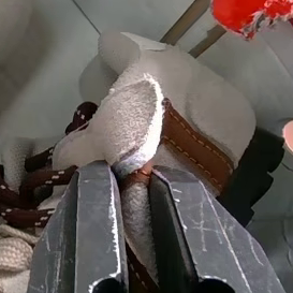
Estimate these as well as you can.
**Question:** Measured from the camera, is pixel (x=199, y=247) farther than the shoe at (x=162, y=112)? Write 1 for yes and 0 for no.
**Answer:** 0

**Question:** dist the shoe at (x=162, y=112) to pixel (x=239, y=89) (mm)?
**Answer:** 44mm.

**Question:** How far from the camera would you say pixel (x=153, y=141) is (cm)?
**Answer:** 9.7cm.

